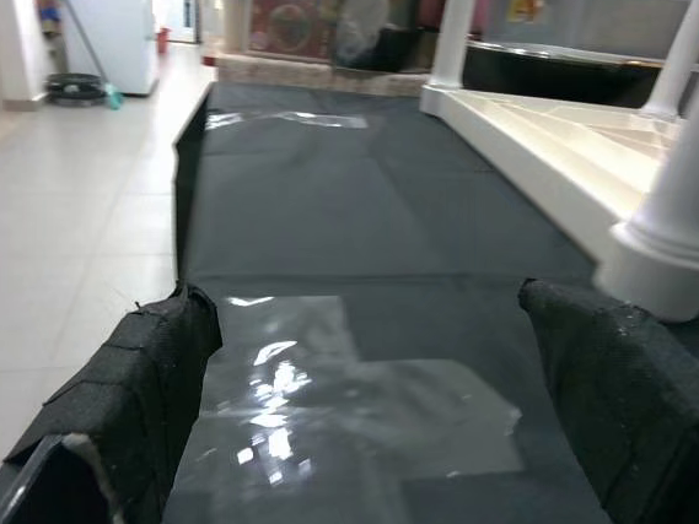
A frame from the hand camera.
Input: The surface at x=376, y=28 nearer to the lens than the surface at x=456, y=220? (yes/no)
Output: No
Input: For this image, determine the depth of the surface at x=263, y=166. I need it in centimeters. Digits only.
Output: 41.0
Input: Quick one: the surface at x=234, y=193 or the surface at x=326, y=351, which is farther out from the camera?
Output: surface at x=234, y=193
